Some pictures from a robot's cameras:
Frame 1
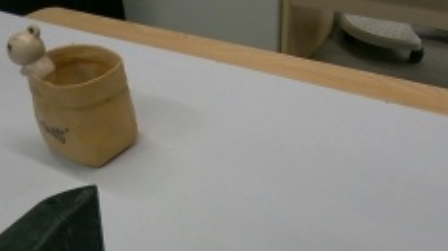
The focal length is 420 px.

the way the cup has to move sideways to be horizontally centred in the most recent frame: right.
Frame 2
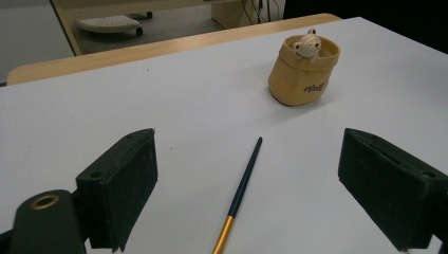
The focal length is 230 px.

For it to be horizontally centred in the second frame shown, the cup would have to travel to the left.
